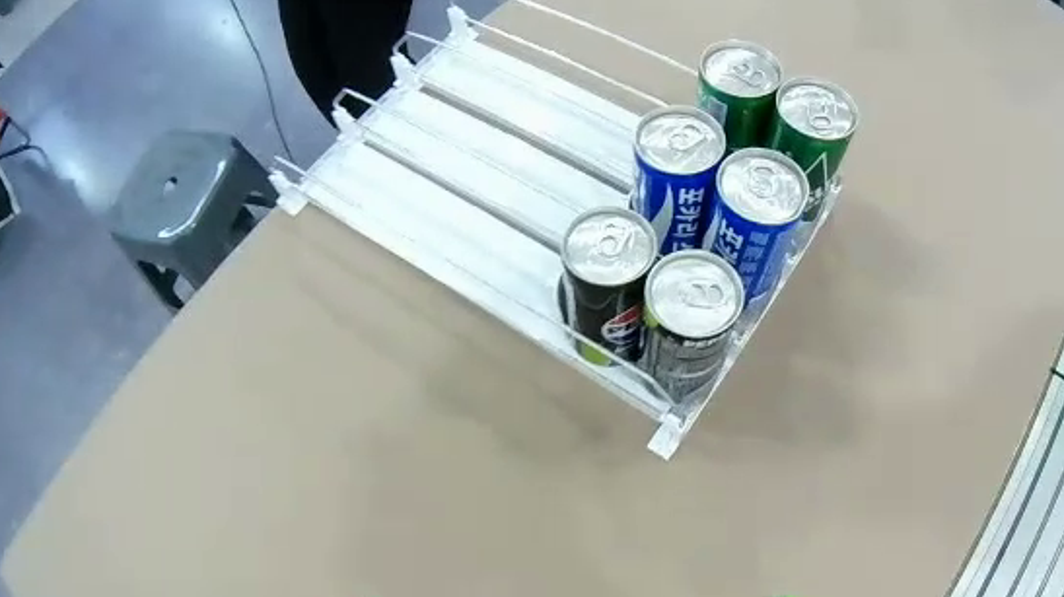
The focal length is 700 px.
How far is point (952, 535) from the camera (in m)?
0.432
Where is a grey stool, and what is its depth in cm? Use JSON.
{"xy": [177, 216], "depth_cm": 111.9}
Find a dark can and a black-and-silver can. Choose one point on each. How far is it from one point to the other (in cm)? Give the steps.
Dark can: at (611, 242), depth ~ 37.5 cm
Black-and-silver can: at (693, 294), depth ~ 36.0 cm
Gap across the image ~ 5.2 cm
Depth gap = 37.5 - 36.0 = 1.5 cm
Straight-line distance = sqrt(gap across the image**2 + depth gap**2) = sqrt(5.2**2 + 1.5**2) = 5.4 cm
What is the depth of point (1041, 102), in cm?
55.9
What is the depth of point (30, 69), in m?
2.005
